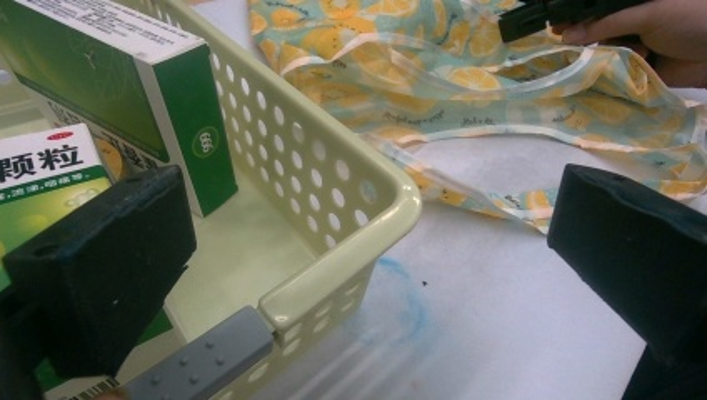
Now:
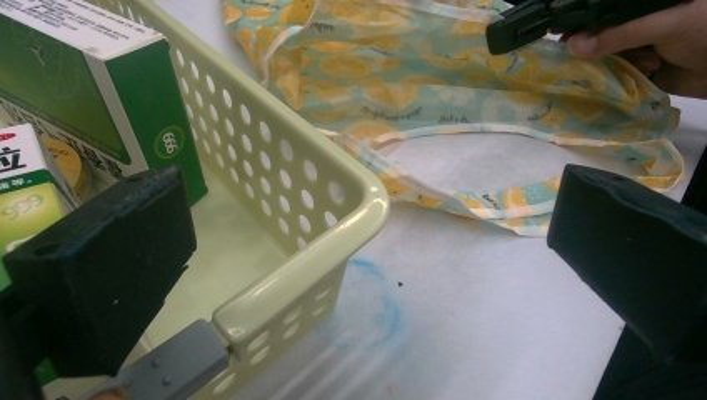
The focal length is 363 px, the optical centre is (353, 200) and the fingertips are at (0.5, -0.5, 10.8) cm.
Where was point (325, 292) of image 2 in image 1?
[354, 288]
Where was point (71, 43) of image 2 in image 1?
[122, 48]
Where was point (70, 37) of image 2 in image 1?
[121, 43]
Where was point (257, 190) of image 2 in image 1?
[287, 189]
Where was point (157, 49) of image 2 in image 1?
[199, 53]
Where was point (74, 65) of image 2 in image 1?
[123, 69]
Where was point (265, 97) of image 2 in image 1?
[299, 98]
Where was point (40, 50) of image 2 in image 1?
[92, 55]
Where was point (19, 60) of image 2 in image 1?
[71, 65]
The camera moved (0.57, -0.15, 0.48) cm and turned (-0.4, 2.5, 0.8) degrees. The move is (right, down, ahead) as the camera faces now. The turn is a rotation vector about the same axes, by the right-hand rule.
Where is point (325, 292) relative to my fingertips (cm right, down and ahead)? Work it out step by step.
Match in image 1: (354, 288)
Lens distortion: small
Corrected for the turn = (354, 288) rotated by (0.4, -2.5, -0.8) degrees = (339, 285)
Disparity in x = 339 − 325 = 14 px
Pixels from centre = 339 − 353 = -14 px
Depth = (focal length × move right − pixels from centre × move ahead) ÷ disparity = (363 × 0.57 − (-14) × 0.48) ÷ 14 = (206.91 − (-6.72)) ÷ 14 = 213.63 ÷ 14 = 15.3 cm
Right of the camera = (x − centre x) × depth ÷ focal length = (325 − 353) × 15.3 ÷ 363 = -1.2 cm
Down from the camera = (y − centre y) × depth ÷ focal length = (292 − 200) × 15.3 ÷ 363 = 3.9 cm
From the fingertips = (right, down, depth) − fingertips = (-1.2, 3.9, 15.3) − (0.5, -0.5, 10.8) = (-1.7, 4.4, 4.5) cm
Between the fingers? no
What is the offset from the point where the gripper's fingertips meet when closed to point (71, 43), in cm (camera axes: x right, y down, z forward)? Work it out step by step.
Match in image 1: (122, 48)
Lens distortion: small
Corrected for the turn = (122, 48) rotated by (0.4, -2.5, -0.8) degrees = (96, 44)
Disparity in x = 96 − 71 = 25 px
Pixels from centre = 96 − 353 = -257 px
Depth = (focal length × move right − pixels from centre × move ahead) ÷ disparity = (363 × 0.57 − (-257) × 0.48) ÷ 25 = (206.91 − (-123.36)) ÷ 25 = 330.27 ÷ 25 = 13.2 cm
Right of the camera ≈ -10.4 cm
Down from the camera ≈ -5.8 cm
From the fingertips = (right, down, depth) − fingertips = (-10.4, -5.8, 13.2) − (0.5, -0.5, 10.8) = (-10.9, -5.3, 2.4) cm
Between the fingers? no
